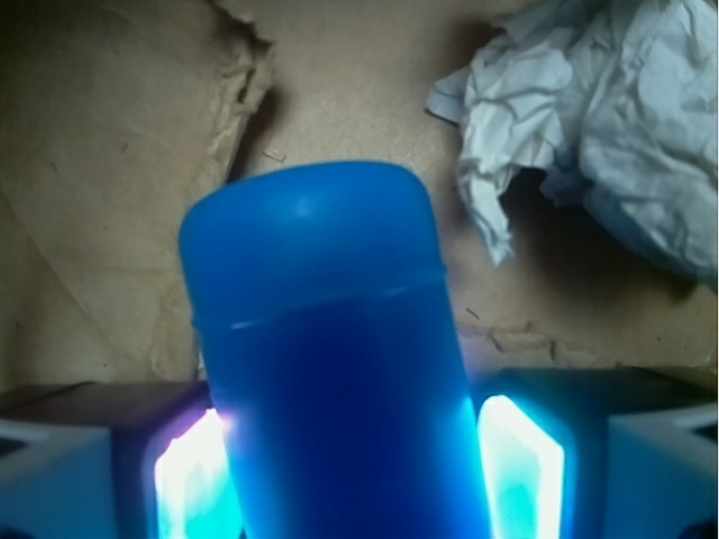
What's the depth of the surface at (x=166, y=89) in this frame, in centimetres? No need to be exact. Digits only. 6
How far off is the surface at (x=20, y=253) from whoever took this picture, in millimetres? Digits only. 63
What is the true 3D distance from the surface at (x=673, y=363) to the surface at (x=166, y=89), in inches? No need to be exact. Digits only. 4
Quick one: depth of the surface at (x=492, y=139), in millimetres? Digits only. 45
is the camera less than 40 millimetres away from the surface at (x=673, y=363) nope
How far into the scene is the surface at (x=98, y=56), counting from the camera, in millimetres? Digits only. 61
